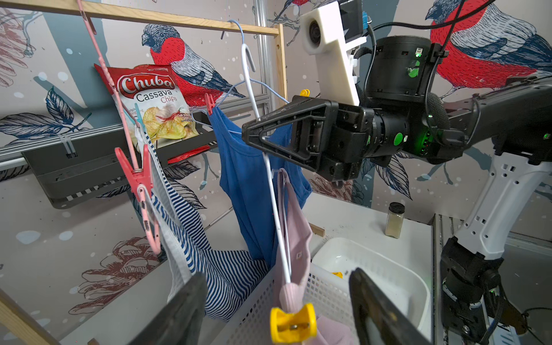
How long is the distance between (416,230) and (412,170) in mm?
204

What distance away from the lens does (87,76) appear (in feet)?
1.539

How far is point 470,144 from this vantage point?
253 millimetres

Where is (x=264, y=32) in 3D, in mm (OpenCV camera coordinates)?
(-23, -305, 462)

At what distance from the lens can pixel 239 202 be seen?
547 millimetres

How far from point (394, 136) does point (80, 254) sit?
0.755 m

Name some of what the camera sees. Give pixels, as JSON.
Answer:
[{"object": "yellow clothespin", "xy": [293, 323]}]

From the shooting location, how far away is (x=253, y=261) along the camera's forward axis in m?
0.567

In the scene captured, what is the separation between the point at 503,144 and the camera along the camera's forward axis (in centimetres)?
34.2

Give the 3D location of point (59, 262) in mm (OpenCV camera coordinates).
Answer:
(-535, 218, 481)

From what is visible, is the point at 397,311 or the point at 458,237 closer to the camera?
the point at 397,311

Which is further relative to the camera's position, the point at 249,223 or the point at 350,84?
the point at 249,223

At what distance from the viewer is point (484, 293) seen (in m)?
0.409

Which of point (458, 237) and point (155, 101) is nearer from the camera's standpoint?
point (458, 237)

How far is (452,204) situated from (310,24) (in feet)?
2.704

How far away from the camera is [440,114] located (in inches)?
8.96

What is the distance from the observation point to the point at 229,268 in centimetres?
52.9

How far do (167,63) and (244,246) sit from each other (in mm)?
606
